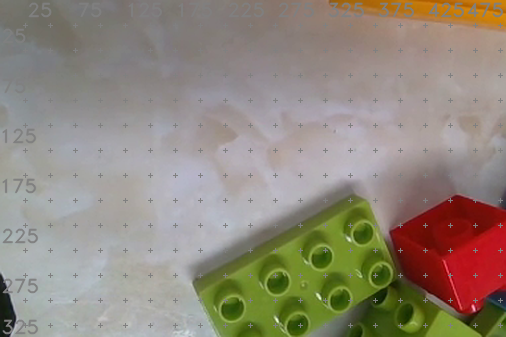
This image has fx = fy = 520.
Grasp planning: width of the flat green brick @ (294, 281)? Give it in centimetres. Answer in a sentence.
The flat green brick @ (294, 281) has a width of 3.2 centimetres.
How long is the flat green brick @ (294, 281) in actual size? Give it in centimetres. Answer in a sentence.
Measured end to end, the flat green brick @ (294, 281) is approximately 6.3 centimetres.
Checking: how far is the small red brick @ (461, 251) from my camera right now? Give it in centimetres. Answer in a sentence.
The distance between the lens and the small red brick @ (461, 251) is 16.1 centimetres.
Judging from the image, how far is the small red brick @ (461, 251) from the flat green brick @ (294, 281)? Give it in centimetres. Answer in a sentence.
The estimated distance from the flat green brick @ (294, 281) to the small red brick @ (461, 251) is 5.3 centimetres.
